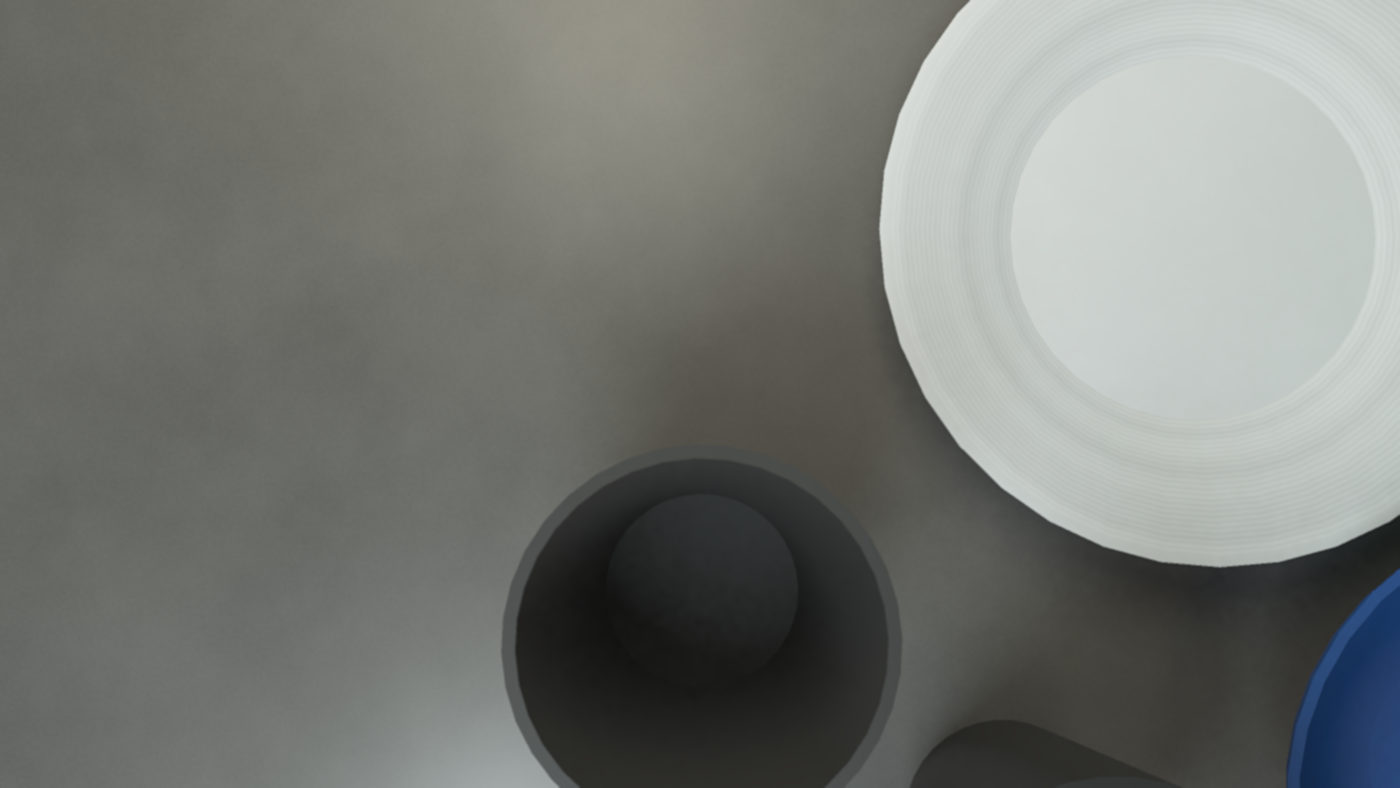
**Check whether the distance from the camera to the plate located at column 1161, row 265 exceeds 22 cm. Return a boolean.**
true

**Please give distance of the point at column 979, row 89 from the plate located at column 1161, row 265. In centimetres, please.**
around 7.3 cm

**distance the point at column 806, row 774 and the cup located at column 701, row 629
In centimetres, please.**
around 7.5 cm

